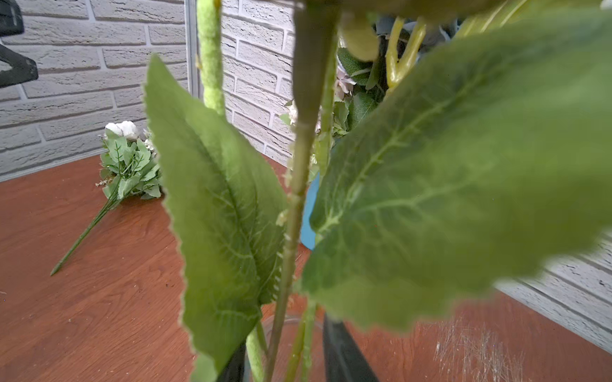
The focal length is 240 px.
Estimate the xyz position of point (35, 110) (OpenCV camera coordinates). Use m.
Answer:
(-0.574, -0.161, 0.446)

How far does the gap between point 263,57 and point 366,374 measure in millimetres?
672

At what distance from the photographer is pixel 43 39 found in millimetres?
415

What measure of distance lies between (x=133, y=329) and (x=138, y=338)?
1.4 centimetres

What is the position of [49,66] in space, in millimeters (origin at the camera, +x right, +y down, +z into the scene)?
(-531, -242, 438)

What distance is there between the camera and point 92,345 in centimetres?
26.0

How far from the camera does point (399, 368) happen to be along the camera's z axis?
0.339 metres

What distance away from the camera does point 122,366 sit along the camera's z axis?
254 mm

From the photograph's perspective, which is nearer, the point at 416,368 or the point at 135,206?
the point at 416,368

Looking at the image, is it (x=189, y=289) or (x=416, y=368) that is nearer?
(x=189, y=289)

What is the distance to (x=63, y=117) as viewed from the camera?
0.491 meters

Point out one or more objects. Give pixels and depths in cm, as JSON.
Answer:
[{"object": "vase", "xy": [315, 353], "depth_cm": 7.4}]

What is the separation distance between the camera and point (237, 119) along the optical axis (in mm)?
731

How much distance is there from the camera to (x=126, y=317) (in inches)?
11.47

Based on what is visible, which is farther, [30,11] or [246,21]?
[246,21]

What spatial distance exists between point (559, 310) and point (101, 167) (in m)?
0.961

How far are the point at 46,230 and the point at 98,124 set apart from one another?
0.327 m

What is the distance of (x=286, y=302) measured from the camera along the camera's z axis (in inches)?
3.29
